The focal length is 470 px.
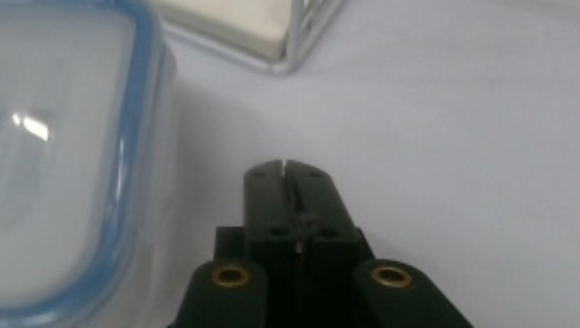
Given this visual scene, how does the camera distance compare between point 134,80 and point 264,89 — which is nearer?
point 134,80

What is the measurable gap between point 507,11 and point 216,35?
0.121 m

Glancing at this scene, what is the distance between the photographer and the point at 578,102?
0.596 ft

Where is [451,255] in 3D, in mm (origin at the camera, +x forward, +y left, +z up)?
(142, -47, -27)

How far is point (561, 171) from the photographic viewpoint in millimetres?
163

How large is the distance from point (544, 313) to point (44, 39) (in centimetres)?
15.0

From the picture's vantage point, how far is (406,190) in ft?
0.505

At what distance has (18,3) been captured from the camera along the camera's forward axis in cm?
11.6

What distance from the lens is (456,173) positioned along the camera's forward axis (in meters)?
0.159

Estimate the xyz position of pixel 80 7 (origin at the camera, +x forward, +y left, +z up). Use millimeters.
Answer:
(117, 54, 40)

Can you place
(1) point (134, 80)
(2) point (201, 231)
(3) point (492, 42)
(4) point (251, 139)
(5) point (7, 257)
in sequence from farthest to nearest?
(3) point (492, 42)
(4) point (251, 139)
(2) point (201, 231)
(1) point (134, 80)
(5) point (7, 257)

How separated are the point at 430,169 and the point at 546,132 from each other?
4.6 centimetres

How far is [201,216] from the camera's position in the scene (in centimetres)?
14.2

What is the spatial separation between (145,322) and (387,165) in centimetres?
9.1

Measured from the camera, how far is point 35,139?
0.306 ft

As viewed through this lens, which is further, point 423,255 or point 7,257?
point 423,255

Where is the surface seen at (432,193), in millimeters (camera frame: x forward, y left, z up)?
(154, -44, -9)

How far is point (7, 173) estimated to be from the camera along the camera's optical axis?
0.290 ft

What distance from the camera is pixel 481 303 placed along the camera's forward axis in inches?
5.31

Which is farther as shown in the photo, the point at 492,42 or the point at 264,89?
the point at 492,42

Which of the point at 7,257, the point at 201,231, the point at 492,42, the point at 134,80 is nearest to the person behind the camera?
the point at 7,257

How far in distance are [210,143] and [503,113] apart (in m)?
0.104
